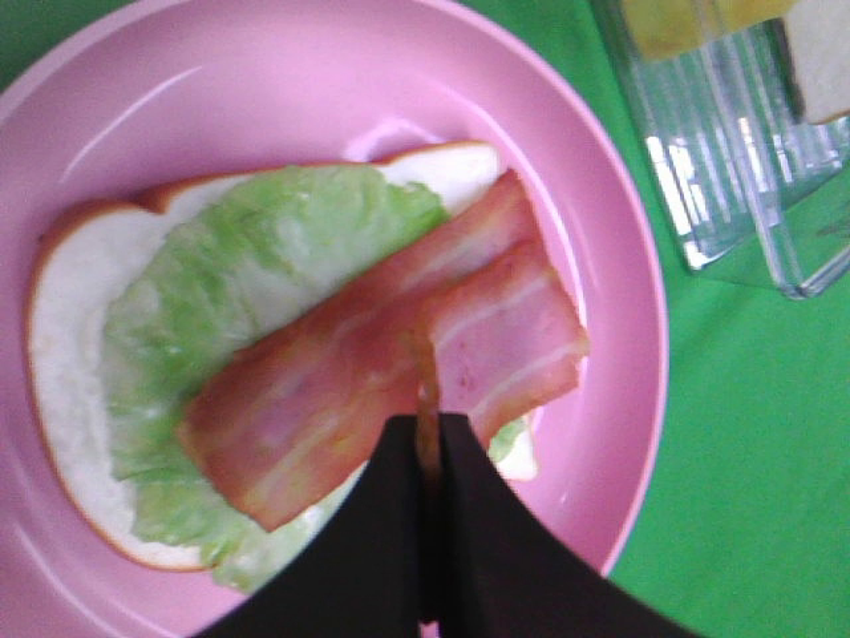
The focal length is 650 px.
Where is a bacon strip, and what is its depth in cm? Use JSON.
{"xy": [320, 400], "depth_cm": 15.7}
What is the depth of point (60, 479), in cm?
14.9
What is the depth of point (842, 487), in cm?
32.7
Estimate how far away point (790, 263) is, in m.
0.228
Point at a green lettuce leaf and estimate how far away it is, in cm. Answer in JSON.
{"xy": [241, 285], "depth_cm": 15.5}
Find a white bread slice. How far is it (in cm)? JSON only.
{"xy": [73, 306], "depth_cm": 14.7}
